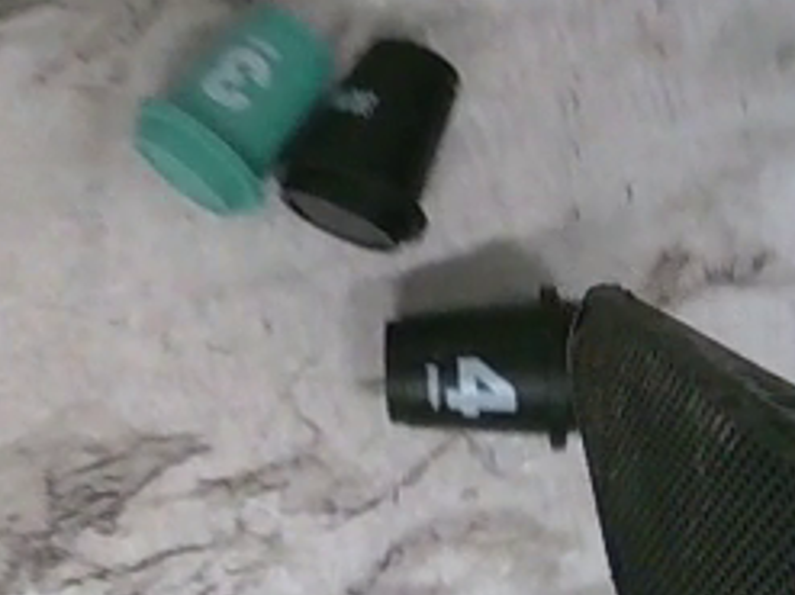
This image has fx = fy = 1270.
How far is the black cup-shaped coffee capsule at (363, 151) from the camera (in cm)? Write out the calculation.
True span ≈ 4.6 cm
Opposite edges: (342, 238), (392, 38)
Span in pixels = √((392 − 342)² + (238 − 38)²) = 206 px
Depth = focal length × true span / span in pixels = 1270 × 4.6 / 206 = 28.4 cm
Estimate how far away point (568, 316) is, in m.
0.271
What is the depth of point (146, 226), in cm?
30.6
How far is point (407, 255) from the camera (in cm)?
30.5
